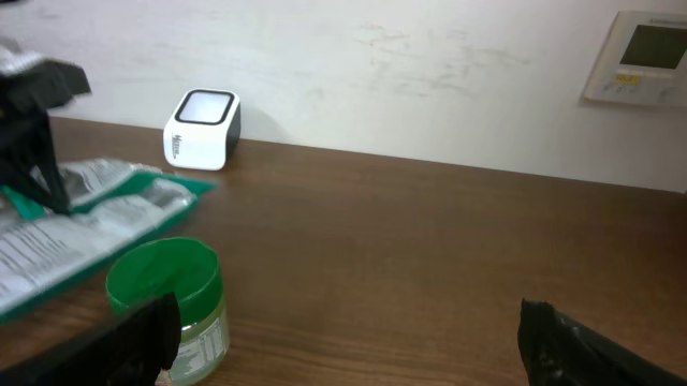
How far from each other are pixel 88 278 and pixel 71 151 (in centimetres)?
31.8

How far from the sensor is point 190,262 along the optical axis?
0.756 ft

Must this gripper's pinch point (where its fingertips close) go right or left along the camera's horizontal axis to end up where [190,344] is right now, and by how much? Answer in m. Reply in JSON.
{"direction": "left", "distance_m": 0.090}

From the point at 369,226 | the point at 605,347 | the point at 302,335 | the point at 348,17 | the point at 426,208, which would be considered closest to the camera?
the point at 605,347

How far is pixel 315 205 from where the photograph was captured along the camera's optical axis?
1.523ft

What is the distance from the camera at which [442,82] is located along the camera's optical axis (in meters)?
0.56

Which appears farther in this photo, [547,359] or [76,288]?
[76,288]

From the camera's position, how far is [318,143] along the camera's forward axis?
631mm

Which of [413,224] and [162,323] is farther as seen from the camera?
[413,224]

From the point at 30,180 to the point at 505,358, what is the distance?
1.269 feet

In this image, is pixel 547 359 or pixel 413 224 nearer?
pixel 547 359

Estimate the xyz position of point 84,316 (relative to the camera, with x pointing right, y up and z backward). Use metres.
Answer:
(-0.210, -0.103, -0.282)

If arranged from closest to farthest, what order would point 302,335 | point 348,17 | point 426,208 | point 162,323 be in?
point 162,323, point 302,335, point 426,208, point 348,17

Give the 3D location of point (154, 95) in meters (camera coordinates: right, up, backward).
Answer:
(-0.332, 0.171, -0.616)

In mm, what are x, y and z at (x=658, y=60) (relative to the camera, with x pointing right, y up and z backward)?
(468, 193, -508)

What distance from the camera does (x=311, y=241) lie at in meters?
0.40

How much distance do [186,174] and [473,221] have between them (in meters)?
0.41

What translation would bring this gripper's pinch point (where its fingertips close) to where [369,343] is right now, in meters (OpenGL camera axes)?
(0.024, -0.090, -0.190)

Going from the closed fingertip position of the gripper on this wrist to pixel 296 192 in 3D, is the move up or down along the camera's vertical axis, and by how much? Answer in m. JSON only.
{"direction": "up", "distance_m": 0.034}

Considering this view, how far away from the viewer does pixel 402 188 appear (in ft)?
1.73

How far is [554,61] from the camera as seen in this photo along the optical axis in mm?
528

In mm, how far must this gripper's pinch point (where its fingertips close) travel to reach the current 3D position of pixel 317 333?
212

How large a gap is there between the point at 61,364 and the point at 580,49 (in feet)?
2.16

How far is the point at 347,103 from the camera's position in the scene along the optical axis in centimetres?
59.1

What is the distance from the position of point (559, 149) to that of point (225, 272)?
572 millimetres

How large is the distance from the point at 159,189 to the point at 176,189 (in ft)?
0.05

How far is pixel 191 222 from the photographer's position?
1.332 ft
